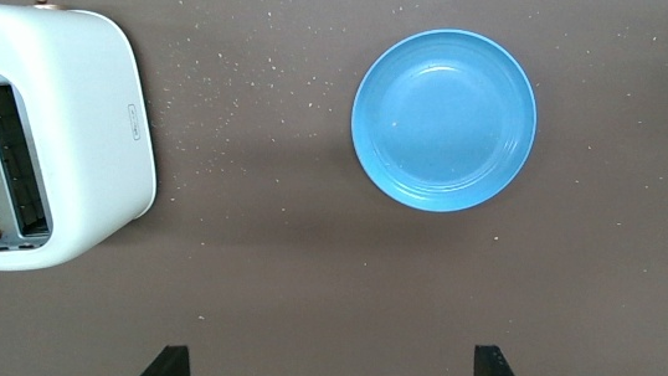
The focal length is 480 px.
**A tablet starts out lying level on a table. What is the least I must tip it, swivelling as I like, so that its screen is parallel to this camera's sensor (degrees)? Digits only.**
17

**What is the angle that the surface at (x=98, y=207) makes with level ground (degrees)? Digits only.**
87

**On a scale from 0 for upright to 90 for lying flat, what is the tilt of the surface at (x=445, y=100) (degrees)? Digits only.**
88

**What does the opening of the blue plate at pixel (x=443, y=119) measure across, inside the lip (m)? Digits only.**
0.185

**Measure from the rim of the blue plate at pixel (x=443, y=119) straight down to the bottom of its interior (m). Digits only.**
0.016

